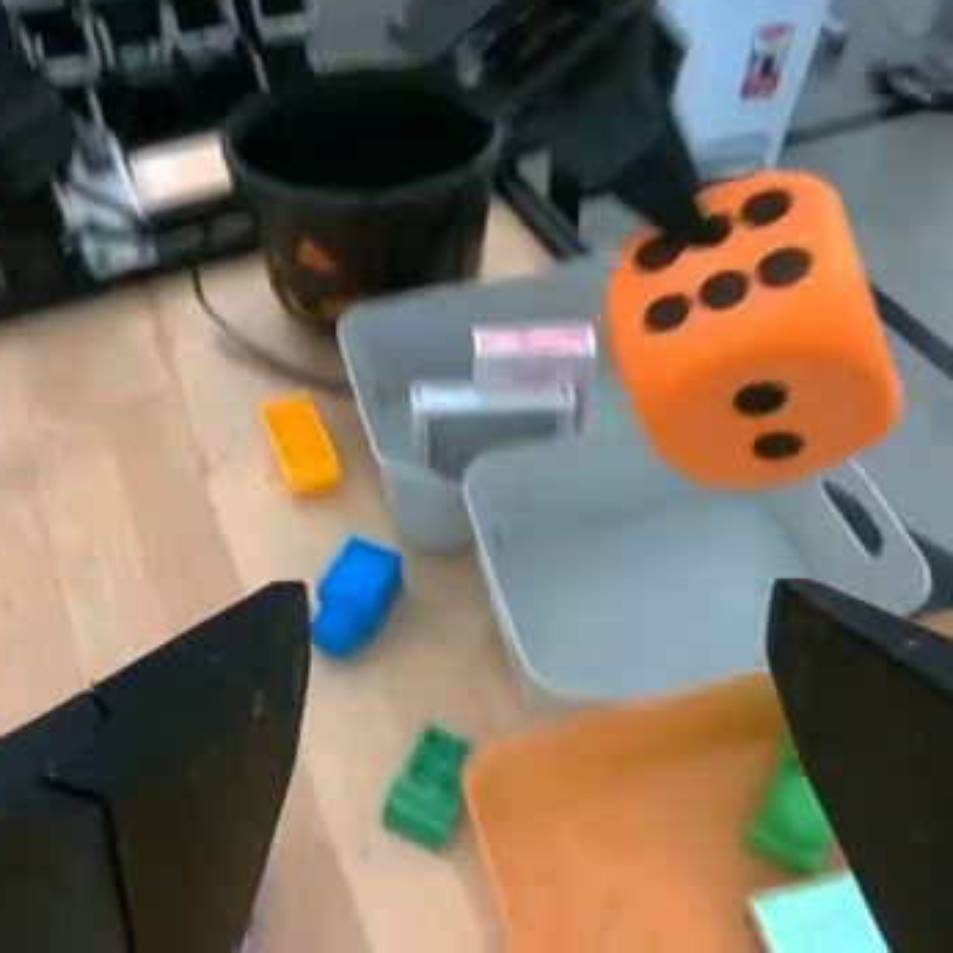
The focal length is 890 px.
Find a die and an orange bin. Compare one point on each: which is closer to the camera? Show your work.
Die: at (742, 323), depth ≈ 28.0 cm
Orange bin: at (615, 797), depth ≈ 41.7 cm
Comparison: 28.0 < 41.7
Closer to the camera: die
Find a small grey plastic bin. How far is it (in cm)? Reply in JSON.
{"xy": [632, 557], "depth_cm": 50.5}
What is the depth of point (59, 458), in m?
0.56
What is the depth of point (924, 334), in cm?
187.5
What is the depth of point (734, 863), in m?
0.40
